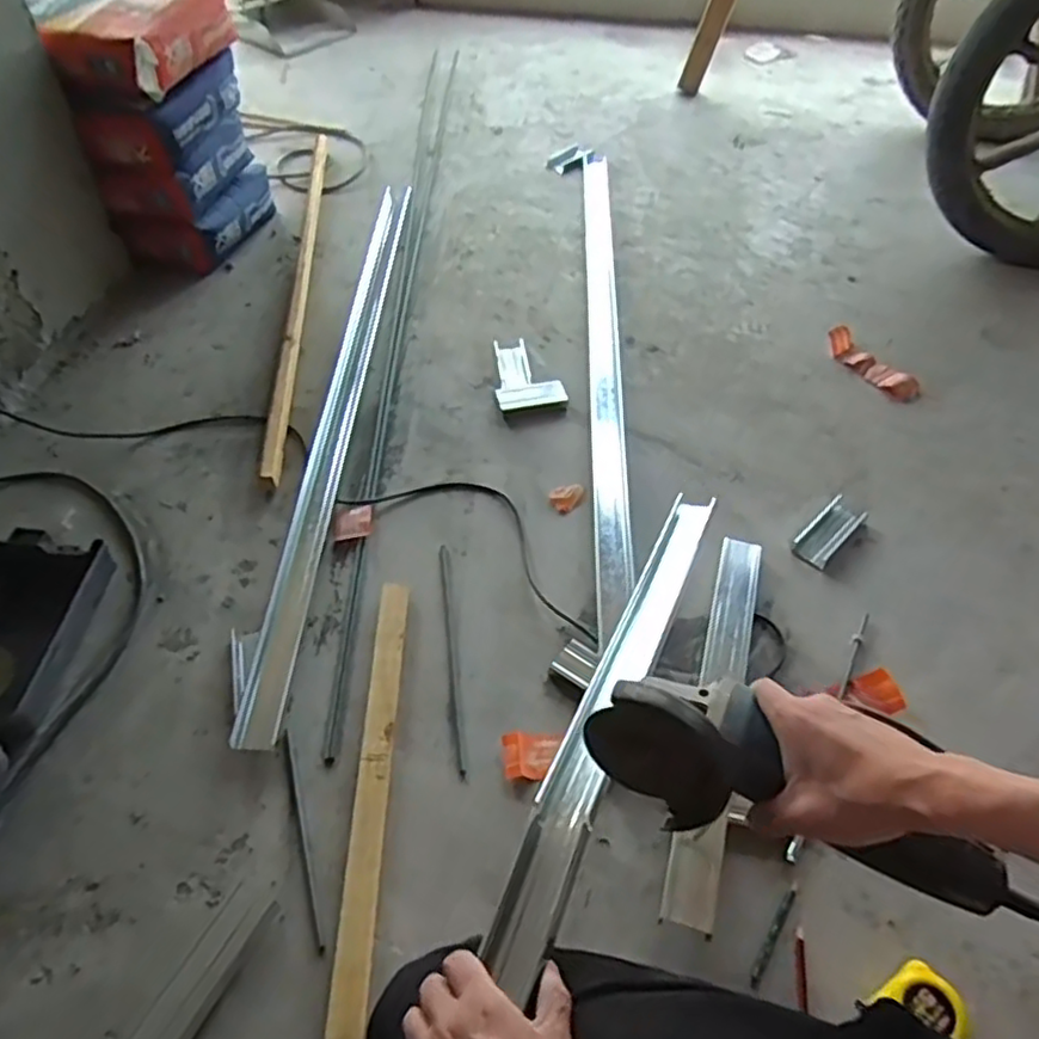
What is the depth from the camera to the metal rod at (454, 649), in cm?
91.9
